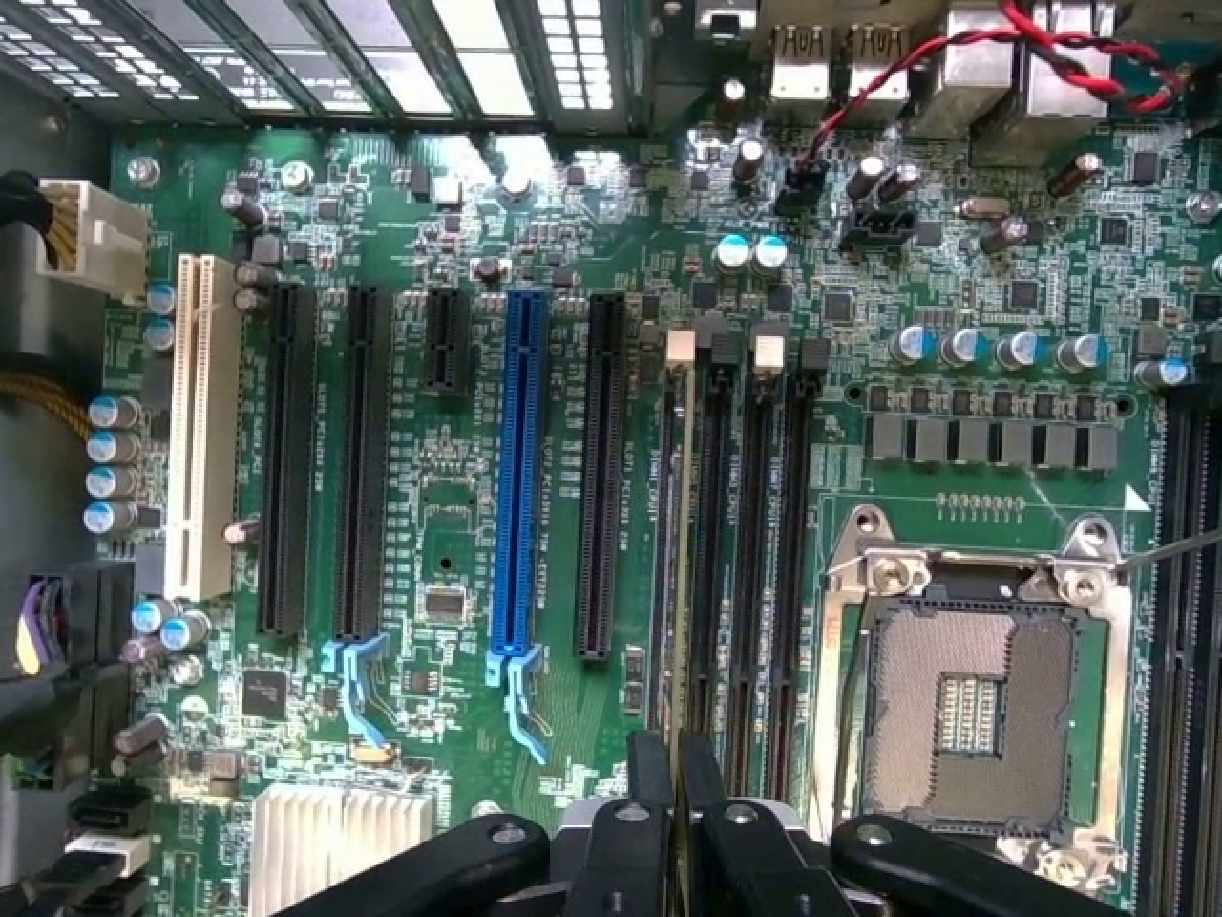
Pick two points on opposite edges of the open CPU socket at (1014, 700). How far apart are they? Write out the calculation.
True size: about 7.6 cm
Endpoints: (819, 691), (1124, 706)
Size in pixels = sqrt((1124 - 819)^2 + (706 - 691)^2) = 305 px
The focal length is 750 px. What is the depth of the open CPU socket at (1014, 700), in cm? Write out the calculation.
Depth = focal length * true size / size in pixels = 750 * 7.6 / 305 = 18.7 cm
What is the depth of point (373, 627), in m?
0.20
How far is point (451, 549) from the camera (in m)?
0.20
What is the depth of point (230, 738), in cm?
20.1
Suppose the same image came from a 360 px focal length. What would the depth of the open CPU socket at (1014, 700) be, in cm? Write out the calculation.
Depth = focal length * true size / size in pixels = 360 * 7.6 / 305 = 9.0 cm
